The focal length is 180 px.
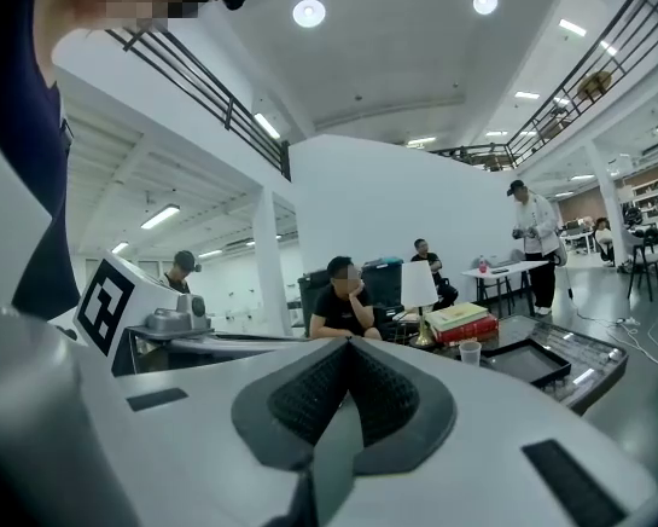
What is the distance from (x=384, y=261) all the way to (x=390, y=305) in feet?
1.72

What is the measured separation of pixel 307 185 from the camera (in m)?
3.11

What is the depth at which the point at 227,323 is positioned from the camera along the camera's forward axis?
597.3 cm

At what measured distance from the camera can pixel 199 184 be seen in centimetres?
230.1

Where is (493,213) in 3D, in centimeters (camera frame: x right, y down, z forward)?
(272.2, -79.8, 227.5)

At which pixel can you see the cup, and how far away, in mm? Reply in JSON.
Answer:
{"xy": [471, 353], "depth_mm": 432}

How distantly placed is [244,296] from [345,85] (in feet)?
22.87

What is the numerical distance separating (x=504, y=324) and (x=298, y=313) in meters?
3.33

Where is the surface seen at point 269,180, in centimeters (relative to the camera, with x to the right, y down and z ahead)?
(-90.7, -122.3, 253.5)

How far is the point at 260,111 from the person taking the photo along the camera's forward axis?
3527mm

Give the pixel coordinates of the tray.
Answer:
(528,360)

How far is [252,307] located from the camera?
588.7 centimetres

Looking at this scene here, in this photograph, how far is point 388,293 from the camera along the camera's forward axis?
2.08 metres

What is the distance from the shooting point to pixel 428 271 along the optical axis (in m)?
0.68

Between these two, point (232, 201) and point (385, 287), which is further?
point (232, 201)

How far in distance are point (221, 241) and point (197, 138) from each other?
171.18 inches

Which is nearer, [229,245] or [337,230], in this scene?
[337,230]

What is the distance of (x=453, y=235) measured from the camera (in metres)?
2.46

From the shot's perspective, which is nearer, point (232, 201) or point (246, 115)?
point (246, 115)
